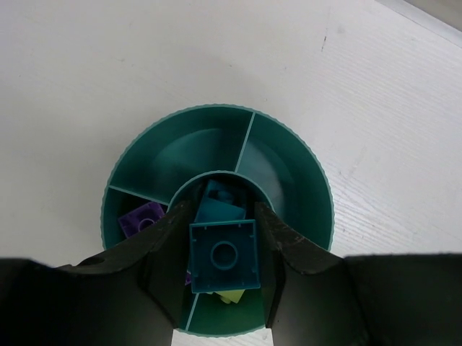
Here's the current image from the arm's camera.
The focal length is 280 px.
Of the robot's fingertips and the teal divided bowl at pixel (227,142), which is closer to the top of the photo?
The teal divided bowl at pixel (227,142) is closer to the top edge than the robot's fingertips.
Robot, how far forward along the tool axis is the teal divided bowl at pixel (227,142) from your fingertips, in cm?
Close to 9.1 cm.
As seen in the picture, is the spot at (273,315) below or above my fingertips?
The spot at (273,315) appears below the fingertips in the picture.
